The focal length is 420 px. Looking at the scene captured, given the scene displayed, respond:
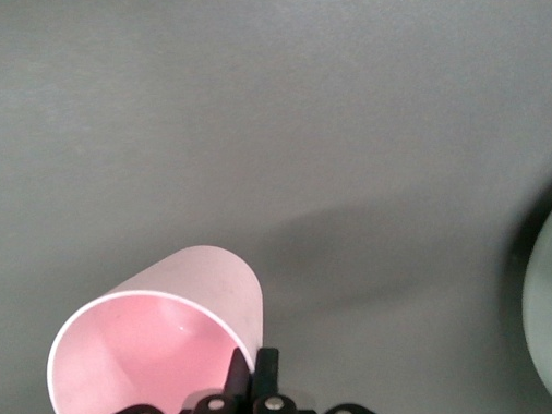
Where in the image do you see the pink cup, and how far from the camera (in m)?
(157, 332), 0.203 m

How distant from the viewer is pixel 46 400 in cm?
32.1

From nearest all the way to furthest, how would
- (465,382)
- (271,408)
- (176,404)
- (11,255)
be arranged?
(271,408), (176,404), (11,255), (465,382)

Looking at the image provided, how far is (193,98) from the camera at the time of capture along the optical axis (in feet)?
0.898

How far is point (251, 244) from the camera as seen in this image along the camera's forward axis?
29.5cm

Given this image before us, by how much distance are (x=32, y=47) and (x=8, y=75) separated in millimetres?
24

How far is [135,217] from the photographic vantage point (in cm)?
29.0

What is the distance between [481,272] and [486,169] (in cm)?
7.5

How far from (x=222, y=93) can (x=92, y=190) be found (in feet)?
0.359

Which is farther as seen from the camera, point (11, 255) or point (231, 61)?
point (11, 255)

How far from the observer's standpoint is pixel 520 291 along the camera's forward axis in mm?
305

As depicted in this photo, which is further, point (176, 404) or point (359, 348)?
point (359, 348)

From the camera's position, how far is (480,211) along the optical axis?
0.292m

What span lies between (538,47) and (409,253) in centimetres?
15.3

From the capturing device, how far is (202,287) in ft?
0.492

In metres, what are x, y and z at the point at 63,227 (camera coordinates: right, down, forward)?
(-0.147, 0.014, 0.291)

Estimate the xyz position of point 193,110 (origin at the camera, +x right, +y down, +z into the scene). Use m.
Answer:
(-0.053, -0.062, 0.275)

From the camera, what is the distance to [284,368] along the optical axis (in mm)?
317
